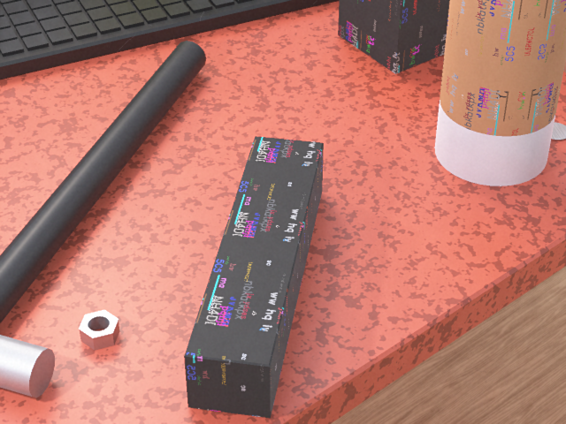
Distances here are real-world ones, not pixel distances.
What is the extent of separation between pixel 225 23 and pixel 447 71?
239mm

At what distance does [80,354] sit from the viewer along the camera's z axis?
24.91 inches

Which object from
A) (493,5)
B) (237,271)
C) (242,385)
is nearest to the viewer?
(242,385)

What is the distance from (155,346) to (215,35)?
34.0cm

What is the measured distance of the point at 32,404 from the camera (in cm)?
60.5

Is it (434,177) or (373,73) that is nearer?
(434,177)

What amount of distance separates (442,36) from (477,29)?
0.589 ft

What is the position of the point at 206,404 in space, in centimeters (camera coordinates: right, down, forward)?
(-4.0, 10.0, 59.8)

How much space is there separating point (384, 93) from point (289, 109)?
2.85 inches

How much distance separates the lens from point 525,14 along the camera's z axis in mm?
671

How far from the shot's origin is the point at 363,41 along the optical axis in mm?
874

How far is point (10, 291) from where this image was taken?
0.644 meters

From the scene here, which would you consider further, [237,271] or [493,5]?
[493,5]

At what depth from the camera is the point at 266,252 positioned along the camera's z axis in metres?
0.639

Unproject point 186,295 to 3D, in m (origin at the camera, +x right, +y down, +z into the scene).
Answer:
(-0.057, 0.049, 0.670)

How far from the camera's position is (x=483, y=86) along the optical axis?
70.7 centimetres

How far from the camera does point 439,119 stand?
0.761 metres

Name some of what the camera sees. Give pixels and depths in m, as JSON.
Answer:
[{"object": "box", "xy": [256, 281], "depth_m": 0.620}]
